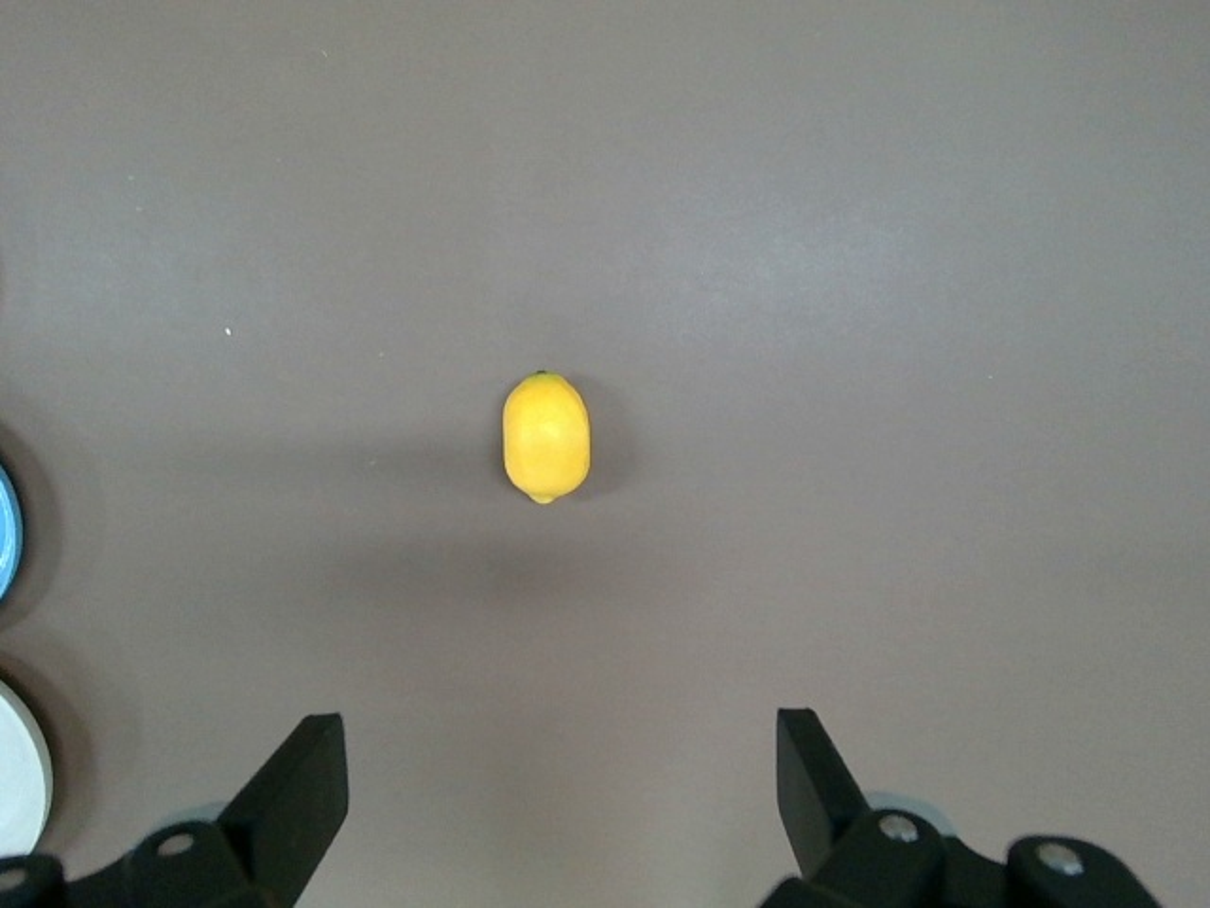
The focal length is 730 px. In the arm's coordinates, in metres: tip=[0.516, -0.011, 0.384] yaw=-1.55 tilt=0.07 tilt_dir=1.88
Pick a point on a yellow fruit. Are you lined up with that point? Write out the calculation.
Yellow fruit: at (543, 407)
Spot straight below the gripper: (627, 466)
Error right in the image ~ -0.052 m
Error up in the image ~ 0.048 m
Image right, in the arm's axes = (cos(yaw), sin(yaw)) = (cos(-1.55), sin(-1.55)) = (0.021, -1.000)
Image up, in the arm's axes = (-sin(yaw), cos(yaw)) = (1.000, 0.021)
Move = error right * image right + error up * image up = -0.052 * (0.021, -1.000) + 0.048 * (1.000, 0.021) = (0.047, 0.053) m
Target = tip + move = (0.516, -0.011) + (0.047, 0.053) = (0.563, 0.042) m
Length of the move = sqrt(0.047**2 + 0.053**2) = 0.071 m
Lined up (within 0.02 m)? 0.071 >= 0.02, so no
